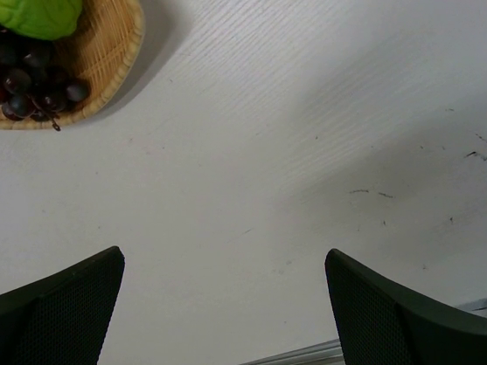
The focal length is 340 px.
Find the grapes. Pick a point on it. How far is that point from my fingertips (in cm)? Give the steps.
Where the fingertips would meet: at (223, 252), depth ≈ 14.9 cm
Grapes: at (11, 79), depth ≈ 26.9 cm
Forward = object depth - fingertip depth = 26.9 - 14.9 = 12.0 cm
Right of the fingertips ≈ -17.3 cm
Down from the fingertips ≈ -12.5 cm
Distance = √(forward² + right² + down²) = √(12.0² + (-17.3)² + (-12.5)²) = 24.5 cm
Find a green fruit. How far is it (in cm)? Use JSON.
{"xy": [32, 14], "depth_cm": 24.6}
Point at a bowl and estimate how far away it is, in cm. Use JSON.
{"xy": [112, 57], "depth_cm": 28.6}
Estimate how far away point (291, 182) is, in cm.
30.7
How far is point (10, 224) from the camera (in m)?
0.471
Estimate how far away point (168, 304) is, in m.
0.436
